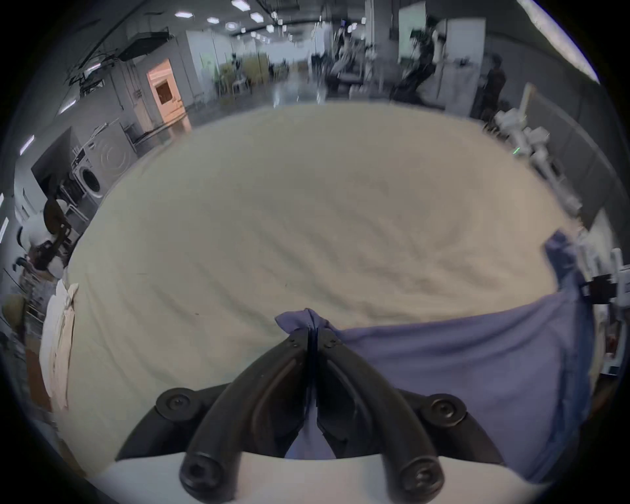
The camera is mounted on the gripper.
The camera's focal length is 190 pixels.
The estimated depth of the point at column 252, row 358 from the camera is 13 cm.
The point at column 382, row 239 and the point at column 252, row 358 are 17 cm apart.
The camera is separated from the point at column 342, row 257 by 18 cm.
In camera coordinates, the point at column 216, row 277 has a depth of 17 cm.
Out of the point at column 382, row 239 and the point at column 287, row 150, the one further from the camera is the point at column 287, row 150.
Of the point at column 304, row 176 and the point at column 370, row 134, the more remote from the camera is the point at column 370, row 134.
